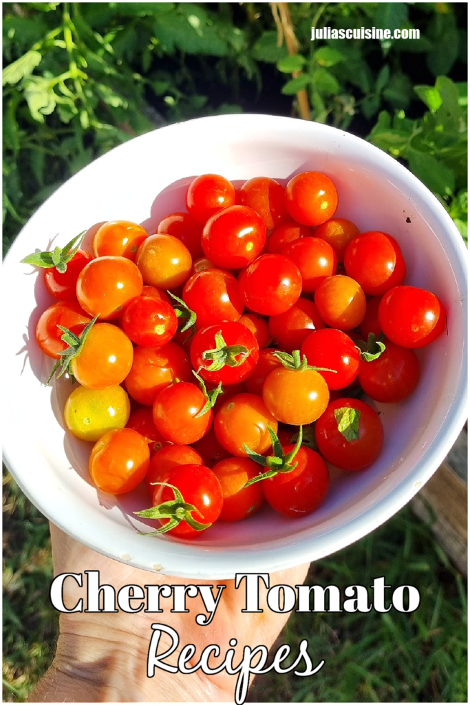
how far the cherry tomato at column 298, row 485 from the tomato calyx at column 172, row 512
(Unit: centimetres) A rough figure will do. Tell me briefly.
About 5 centimetres, straight-line.
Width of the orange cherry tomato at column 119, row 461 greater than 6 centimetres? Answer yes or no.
No
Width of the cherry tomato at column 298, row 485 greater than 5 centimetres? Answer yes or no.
No
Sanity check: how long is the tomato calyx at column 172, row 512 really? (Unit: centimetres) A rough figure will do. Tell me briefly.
Maybe 3 centimetres.
